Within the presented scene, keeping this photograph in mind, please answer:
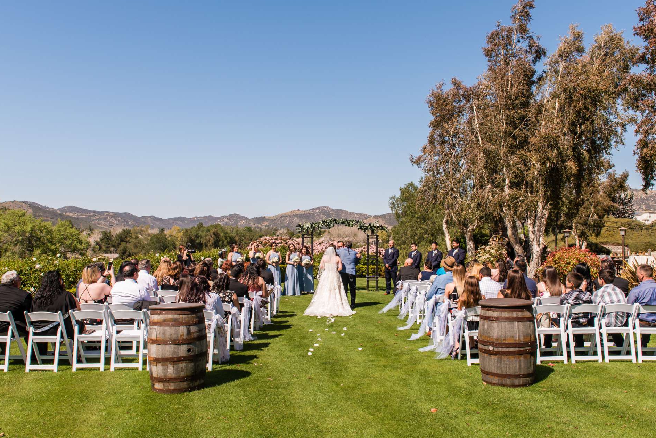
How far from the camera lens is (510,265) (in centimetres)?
1158

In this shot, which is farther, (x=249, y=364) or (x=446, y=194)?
(x=446, y=194)

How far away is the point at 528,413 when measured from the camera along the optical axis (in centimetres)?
518

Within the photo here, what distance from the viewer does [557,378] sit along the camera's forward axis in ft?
21.0

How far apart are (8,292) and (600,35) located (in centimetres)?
3052

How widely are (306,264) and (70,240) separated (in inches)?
2633

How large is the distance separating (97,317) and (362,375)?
3738mm

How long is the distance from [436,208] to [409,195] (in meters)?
12.7

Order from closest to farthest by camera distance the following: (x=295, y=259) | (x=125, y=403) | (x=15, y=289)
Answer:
(x=125, y=403) < (x=15, y=289) < (x=295, y=259)

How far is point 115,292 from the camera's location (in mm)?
7924

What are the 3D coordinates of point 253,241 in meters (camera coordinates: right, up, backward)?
(-4.05, -1.23, -28.00)

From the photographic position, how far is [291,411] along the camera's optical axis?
17.9 ft

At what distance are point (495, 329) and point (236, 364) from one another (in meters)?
3.80

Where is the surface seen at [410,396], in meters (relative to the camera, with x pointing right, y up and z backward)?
(0.96, -2.05, -5.88)

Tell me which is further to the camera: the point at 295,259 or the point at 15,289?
the point at 295,259

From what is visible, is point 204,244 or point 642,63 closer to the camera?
point 642,63

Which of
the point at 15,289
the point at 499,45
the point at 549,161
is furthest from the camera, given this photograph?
the point at 499,45

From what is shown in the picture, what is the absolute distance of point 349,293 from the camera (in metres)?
17.4

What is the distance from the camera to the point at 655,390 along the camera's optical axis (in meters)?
5.83

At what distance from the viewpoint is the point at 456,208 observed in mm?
33019

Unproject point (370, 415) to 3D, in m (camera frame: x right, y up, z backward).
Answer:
(0.45, -2.04, -5.27)

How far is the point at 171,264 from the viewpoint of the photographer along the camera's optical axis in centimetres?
1012

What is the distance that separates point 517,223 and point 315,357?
24.2 meters
